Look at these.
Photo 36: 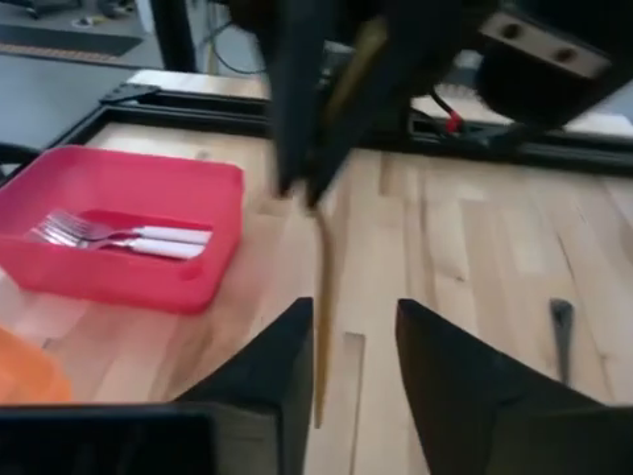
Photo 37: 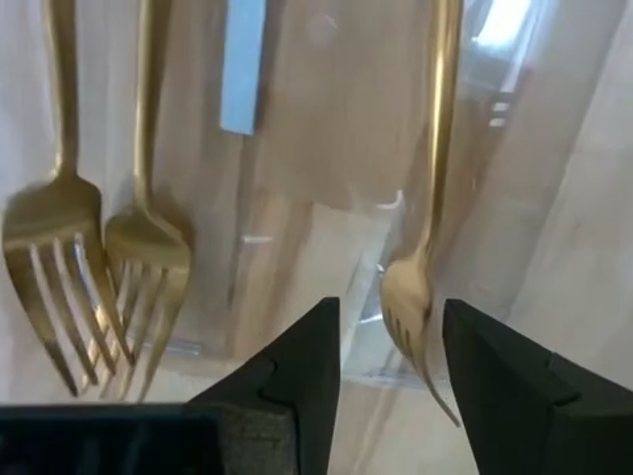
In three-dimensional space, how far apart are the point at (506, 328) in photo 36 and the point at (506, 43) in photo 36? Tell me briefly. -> My estimate is 0.25 metres.
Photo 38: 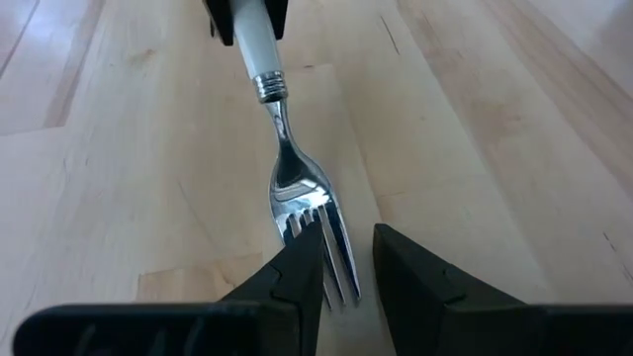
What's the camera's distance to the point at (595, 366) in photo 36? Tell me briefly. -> The camera is 0.31 metres from the point at (595, 366) in photo 36.
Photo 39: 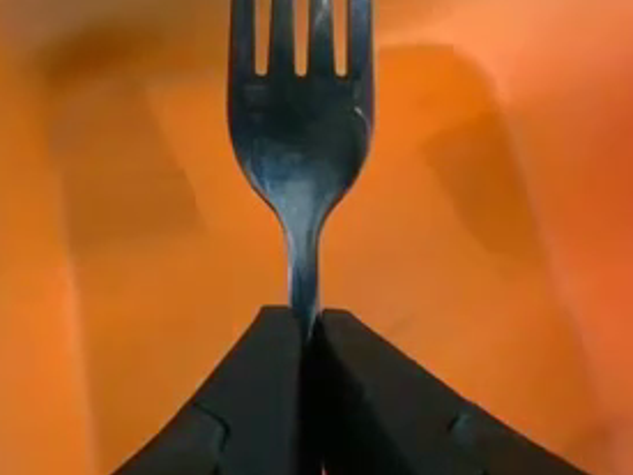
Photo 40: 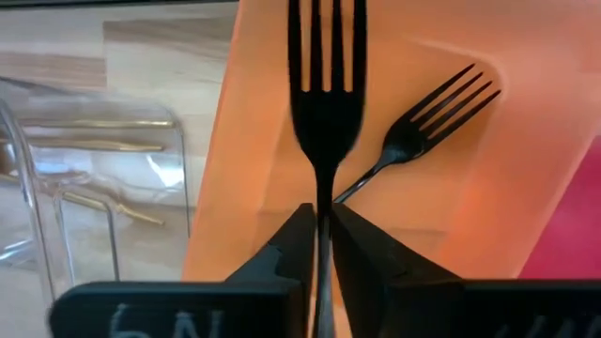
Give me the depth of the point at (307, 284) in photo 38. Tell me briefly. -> It's about 0.07 metres away.
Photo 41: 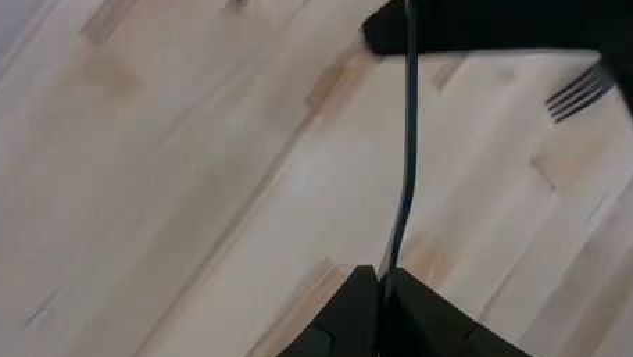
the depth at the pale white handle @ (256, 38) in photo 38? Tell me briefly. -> Somewhere near 0.12 metres.
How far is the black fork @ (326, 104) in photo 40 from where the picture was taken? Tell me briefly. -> It's 0.10 metres away.
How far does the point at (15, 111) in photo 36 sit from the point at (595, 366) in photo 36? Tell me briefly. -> 2.90 metres or so.
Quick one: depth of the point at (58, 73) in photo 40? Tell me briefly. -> About 0.22 metres from the camera.
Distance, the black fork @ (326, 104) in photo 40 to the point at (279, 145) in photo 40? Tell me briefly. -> Estimated: 0.09 metres.
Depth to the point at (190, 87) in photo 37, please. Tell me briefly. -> 0.12 metres or so.
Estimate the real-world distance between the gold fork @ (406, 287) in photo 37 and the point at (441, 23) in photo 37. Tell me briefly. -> That's roughly 0.08 metres.
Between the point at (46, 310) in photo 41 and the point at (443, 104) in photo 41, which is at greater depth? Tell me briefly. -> My answer is the point at (443, 104) in photo 41.
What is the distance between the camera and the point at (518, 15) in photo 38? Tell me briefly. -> 0.17 metres, roughly.
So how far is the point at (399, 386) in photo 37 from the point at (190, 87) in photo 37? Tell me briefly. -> Approximately 0.12 metres.
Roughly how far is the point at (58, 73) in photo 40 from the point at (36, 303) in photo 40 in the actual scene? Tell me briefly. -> ~0.21 metres
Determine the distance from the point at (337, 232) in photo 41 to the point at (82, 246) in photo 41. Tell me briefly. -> Straight line: 0.14 metres.
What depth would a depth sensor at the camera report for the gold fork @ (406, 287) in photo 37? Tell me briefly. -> Close to 0.13 metres.
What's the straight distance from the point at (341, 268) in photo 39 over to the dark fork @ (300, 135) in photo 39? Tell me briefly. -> I get 0.07 metres.
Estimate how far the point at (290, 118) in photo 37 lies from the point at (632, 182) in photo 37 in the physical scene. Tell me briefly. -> Roughly 0.10 metres in a straight line.
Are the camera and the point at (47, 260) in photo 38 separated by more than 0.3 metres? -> no
